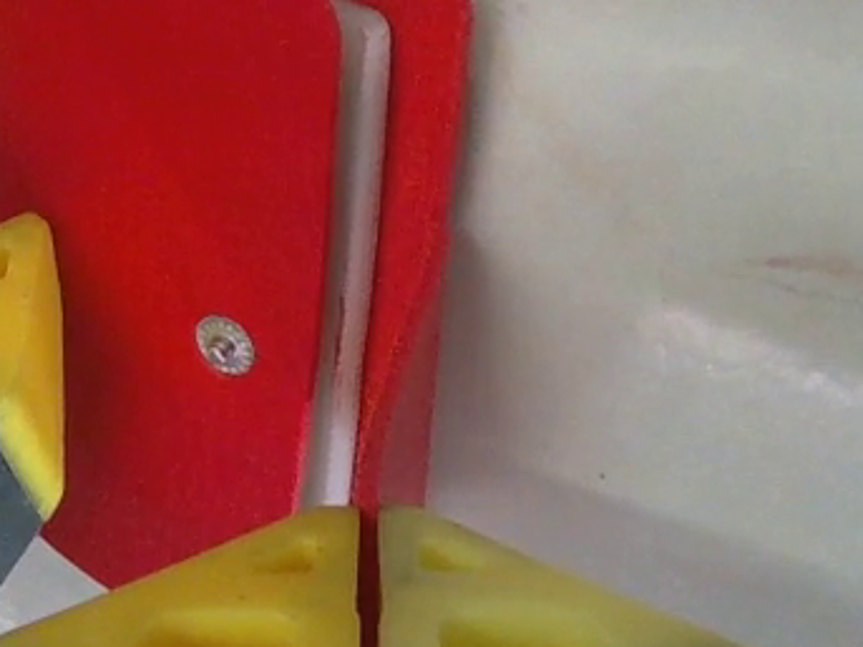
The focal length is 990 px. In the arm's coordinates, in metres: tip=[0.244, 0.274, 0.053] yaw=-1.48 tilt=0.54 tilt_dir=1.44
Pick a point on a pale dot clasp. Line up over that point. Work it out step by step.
Pale dot clasp: pixel (222, 343)
Going straight down, the gripper lands at: (532, 367)
Error right in the picture ≈ -0.041 m
Error up in the picture ≈ -0.002 m
Picture right, in the arm's axes = (cos(yaw), sin(yaw)) = (cos(-1.48), sin(-1.48)) = (0.091, -0.996)
Picture up, in the arm's axes = (-sin(yaw), cos(yaw)) = (0.996, 0.091)
Move = error right × picture right + error up × picture up = -0.041 × (0.091, -0.996) + (-0.002) × (0.996, 0.091) = (-0.006, 0.041) m
Target = tip + move = (0.244, 0.274) + (-0.006, 0.041) = (0.238, 0.315) m
Length of the move = √((-0.006)² + 0.041²) = 0.041 m
Already lined up (within 0.02 m)? 0.041 ≥ 0.02, so no
